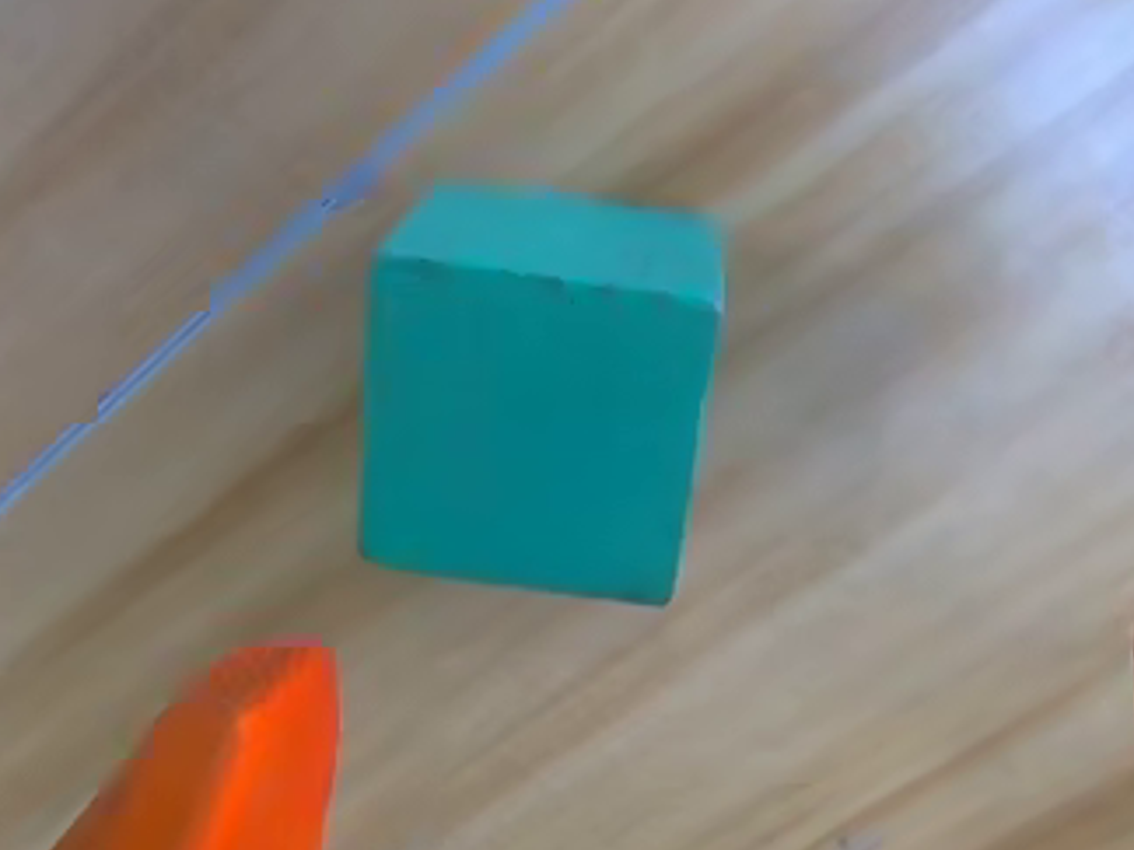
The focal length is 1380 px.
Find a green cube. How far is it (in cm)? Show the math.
Location: (544, 327)
Opposite edges: (366, 366), (702, 412)
Apparent span = √((702 - 366)² + (412 - 366)²) = 339 px
True span ≈ 3.9 cm
Distance = focal length × true span / apparent span = 1380 × 3.9 / 339 = 15.9 cm
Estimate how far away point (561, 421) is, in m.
0.161
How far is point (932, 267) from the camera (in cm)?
19.3
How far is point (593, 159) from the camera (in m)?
0.187
